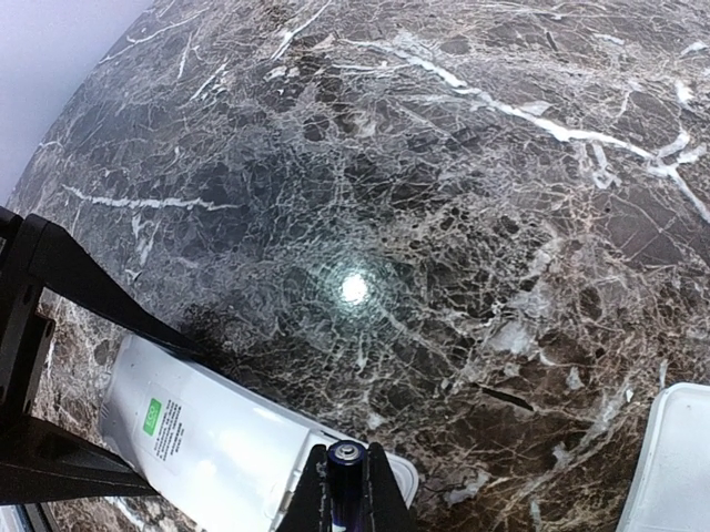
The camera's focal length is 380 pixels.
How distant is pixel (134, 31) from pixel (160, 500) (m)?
0.607 metres
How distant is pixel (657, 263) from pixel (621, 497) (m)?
0.076 metres
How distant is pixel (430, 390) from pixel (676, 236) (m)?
0.102 metres
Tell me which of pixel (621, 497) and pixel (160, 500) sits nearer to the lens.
pixel (621, 497)
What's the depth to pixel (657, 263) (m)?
0.097 metres
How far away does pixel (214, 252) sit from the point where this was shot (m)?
0.176 metres
